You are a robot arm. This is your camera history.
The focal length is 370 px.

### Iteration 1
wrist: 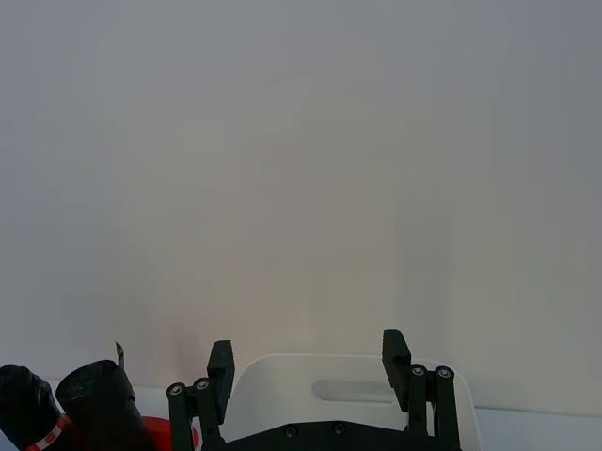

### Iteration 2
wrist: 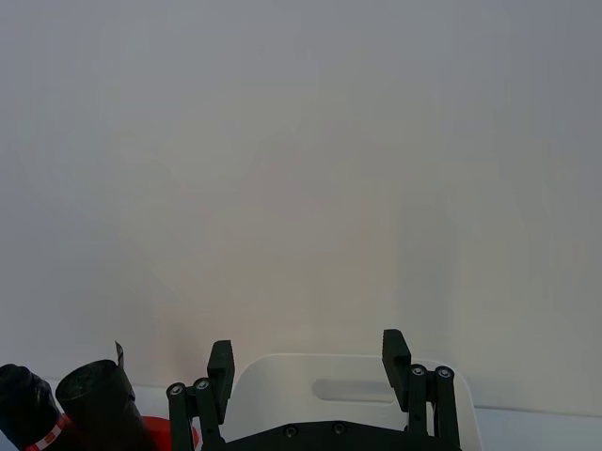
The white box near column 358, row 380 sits 13.8 inches from the camera.
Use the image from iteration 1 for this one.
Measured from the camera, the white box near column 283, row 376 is 14.3 inches away.
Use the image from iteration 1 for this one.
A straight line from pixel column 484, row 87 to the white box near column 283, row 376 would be 11.9 inches long.
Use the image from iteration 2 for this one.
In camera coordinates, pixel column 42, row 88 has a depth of 12.6 inches.
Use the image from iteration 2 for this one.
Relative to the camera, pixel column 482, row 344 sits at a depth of 14.2 inches.
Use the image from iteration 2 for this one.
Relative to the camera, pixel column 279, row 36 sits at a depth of 10.3 inches.
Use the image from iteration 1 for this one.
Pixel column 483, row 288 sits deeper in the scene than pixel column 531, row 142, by 2.7 inches.
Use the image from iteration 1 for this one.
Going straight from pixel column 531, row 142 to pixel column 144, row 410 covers 19.8 inches.
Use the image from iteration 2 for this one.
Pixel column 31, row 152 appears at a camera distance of 14.0 inches.
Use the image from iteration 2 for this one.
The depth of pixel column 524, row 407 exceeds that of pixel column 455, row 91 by 5.2 inches.
